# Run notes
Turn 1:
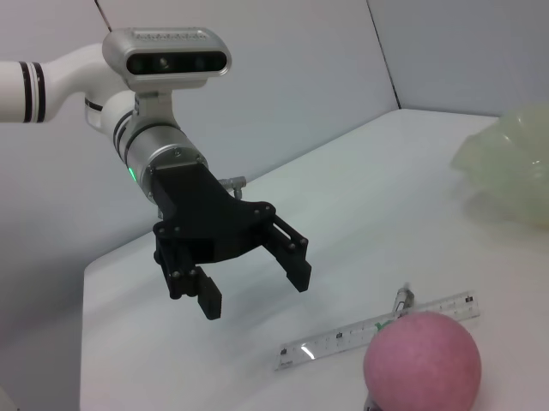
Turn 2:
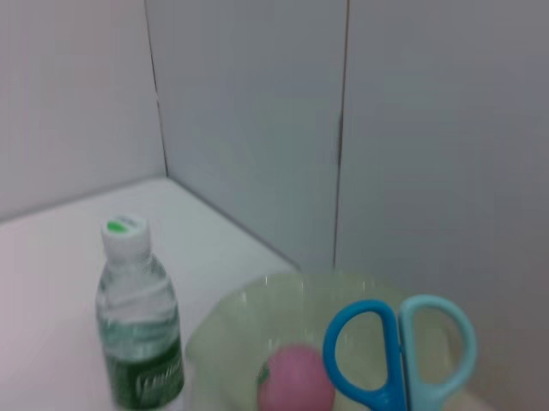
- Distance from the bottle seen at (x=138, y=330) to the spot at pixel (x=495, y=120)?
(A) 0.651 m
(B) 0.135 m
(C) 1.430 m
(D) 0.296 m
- (D)
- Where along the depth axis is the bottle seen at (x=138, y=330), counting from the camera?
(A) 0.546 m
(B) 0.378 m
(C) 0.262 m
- (B)
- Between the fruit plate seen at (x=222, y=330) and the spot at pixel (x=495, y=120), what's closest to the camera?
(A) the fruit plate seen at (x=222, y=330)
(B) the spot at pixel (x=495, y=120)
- (B)
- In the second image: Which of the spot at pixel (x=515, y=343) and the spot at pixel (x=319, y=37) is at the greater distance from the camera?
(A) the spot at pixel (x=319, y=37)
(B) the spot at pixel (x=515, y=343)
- (A)
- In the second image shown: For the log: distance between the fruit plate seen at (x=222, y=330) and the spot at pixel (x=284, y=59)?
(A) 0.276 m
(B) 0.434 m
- (A)
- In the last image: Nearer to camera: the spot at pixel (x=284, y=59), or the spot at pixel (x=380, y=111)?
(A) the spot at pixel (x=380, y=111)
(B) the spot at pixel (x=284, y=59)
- (A)
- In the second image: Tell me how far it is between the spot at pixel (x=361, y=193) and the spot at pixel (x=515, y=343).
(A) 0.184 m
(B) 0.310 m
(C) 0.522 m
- (A)
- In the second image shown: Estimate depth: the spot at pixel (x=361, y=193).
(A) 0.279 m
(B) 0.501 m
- (B)
